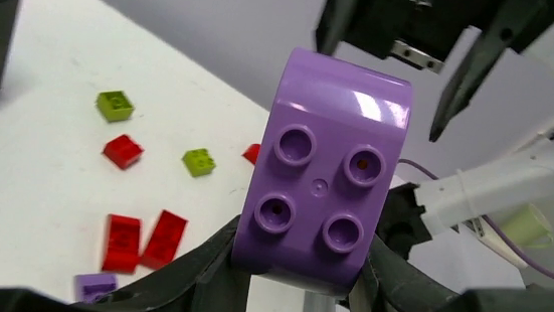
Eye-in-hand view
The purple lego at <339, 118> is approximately 1.2 inches in width.
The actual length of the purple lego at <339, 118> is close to 2.2 inches.
